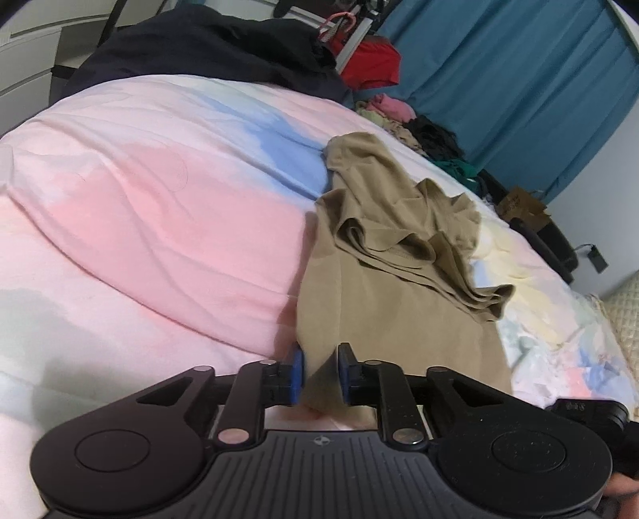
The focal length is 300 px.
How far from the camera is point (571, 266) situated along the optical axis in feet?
4.369

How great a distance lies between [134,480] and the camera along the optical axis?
3.9cm

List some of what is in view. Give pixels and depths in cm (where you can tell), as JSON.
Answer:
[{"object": "pastel tie-dye bed cover", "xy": [160, 208]}, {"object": "crumpled tan fabric garment", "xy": [393, 288], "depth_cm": 24.0}, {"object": "teal curtain", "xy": [519, 80], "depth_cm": 112.7}]

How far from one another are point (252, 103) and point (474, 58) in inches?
58.49

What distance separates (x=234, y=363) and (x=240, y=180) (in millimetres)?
165

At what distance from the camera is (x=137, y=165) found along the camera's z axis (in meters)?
0.193

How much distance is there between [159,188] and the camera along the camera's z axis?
0.194 meters

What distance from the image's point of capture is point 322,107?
1.644 ft

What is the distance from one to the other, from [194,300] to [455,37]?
1.696 meters

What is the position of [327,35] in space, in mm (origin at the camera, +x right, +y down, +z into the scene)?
(14, -938, 866)

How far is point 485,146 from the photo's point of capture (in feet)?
4.840

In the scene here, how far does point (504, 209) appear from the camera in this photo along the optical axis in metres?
1.516

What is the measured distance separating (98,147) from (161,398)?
225 millimetres

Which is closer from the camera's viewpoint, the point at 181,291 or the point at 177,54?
the point at 181,291

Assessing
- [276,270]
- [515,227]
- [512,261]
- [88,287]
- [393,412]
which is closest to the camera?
[393,412]

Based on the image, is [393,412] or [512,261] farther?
[512,261]

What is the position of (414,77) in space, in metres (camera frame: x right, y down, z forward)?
(0.466, -1.028, 1.218)

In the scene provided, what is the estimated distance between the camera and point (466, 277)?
28.5 centimetres
